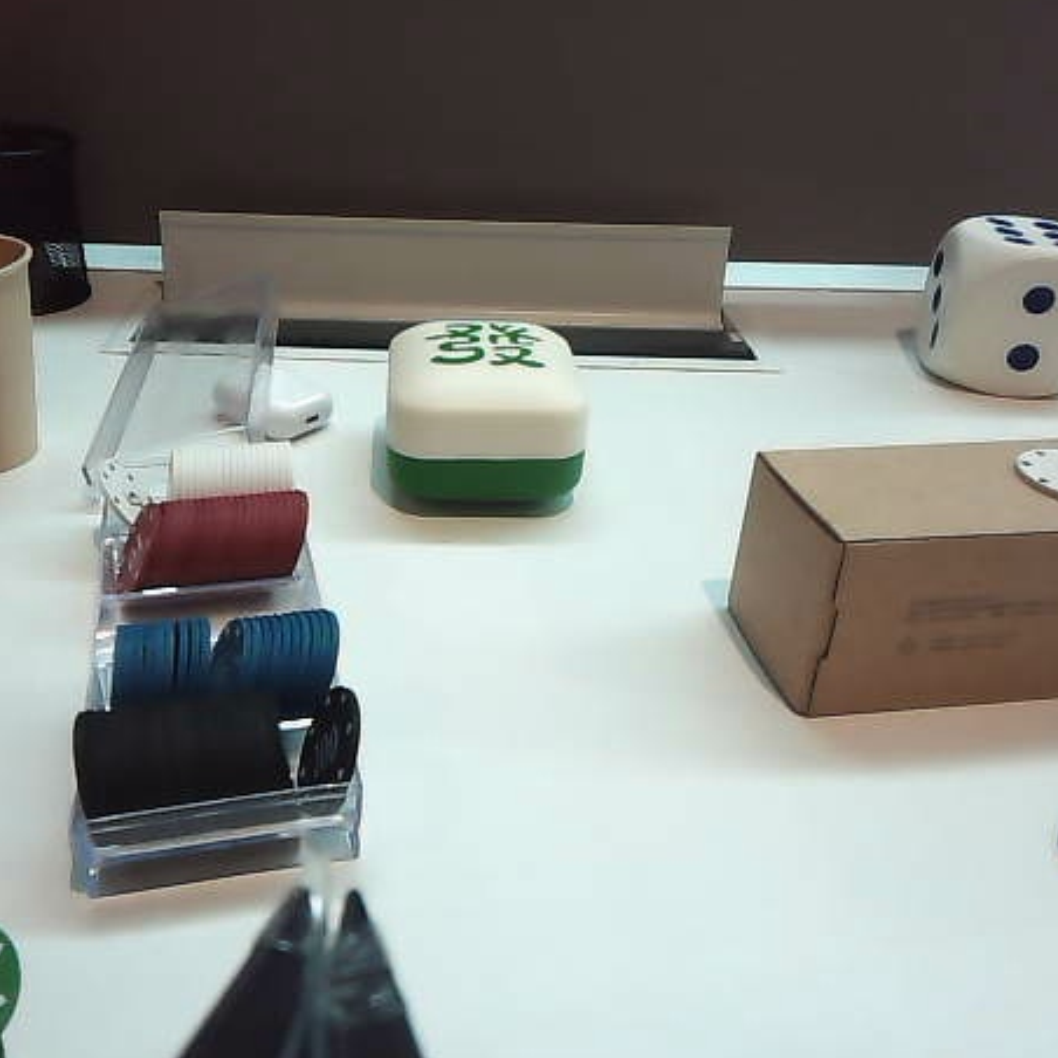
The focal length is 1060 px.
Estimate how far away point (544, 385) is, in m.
0.443
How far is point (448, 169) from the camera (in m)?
0.707
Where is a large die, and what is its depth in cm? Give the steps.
Location: (1021, 289)
Opposite edges: (1002, 393), (1037, 218)
Span in the image = sqrt((1037 - 1002)^2 + (393 - 218)^2) = 178 px
Real span ≈ 10.1 cm
Distance = focal length * real span / span in the image = 1060 * 10.1 / 178 = 60.1 cm
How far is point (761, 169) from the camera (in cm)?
70.5
